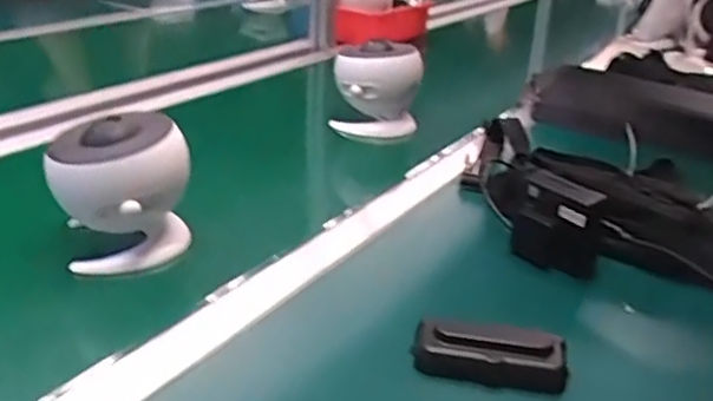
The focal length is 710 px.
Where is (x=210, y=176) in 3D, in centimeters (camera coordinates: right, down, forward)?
(-33.3, -5.5, 161.5)

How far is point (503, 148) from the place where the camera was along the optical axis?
2.933 ft

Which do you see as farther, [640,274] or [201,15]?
[201,15]

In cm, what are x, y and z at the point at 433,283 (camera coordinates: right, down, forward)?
(6.9, 7.4, 62.8)

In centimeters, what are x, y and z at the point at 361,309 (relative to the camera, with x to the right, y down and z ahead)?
(0.4, 9.2, 59.3)

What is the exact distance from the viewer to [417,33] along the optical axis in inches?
60.00

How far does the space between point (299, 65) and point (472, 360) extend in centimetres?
98.4

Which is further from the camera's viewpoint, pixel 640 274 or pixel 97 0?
pixel 97 0

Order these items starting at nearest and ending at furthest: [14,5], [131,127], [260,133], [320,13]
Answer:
1. [131,127]
2. [320,13]
3. [260,133]
4. [14,5]

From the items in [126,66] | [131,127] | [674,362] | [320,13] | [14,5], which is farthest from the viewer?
[126,66]

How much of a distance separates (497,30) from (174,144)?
229.9 centimetres

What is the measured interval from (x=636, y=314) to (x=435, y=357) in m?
0.194

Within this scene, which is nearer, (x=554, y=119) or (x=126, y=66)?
(x=554, y=119)

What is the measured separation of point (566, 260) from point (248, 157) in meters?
1.043

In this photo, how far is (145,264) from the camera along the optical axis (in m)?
0.595

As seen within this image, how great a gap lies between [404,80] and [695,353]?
496 millimetres

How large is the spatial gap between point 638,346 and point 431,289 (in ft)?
0.571

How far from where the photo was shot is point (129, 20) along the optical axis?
1896 mm

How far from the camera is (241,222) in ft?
5.658

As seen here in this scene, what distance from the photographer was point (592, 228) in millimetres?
615

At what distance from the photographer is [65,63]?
1.819m

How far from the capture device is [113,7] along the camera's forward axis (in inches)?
73.46

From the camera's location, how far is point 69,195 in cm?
57.2
